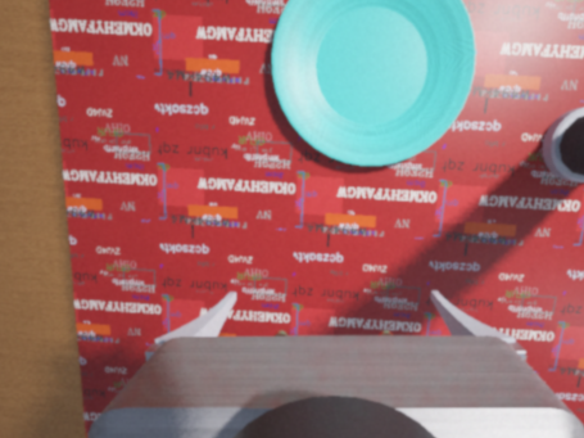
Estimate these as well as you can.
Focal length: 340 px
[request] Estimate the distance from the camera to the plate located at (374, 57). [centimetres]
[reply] 39.2 cm, roughly.
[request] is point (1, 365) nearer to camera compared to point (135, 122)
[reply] No
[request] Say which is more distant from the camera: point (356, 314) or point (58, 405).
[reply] point (58, 405)
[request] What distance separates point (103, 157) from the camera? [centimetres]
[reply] That's 46.9 cm.
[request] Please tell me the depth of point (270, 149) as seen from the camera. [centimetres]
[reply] 43.6 cm from the camera.
